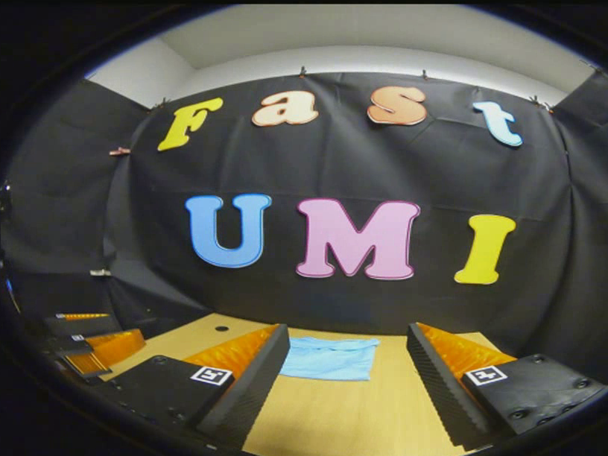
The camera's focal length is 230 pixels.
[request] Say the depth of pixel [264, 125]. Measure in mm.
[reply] The depth is 717 mm.
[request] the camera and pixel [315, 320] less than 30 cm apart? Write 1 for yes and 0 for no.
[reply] 0
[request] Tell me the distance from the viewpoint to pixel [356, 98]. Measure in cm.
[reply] Roughly 64 cm.
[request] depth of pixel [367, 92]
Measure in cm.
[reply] I'd estimate 63 cm.
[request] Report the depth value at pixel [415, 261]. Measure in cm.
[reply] Its depth is about 64 cm.
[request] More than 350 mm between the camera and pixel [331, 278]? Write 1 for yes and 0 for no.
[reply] 1
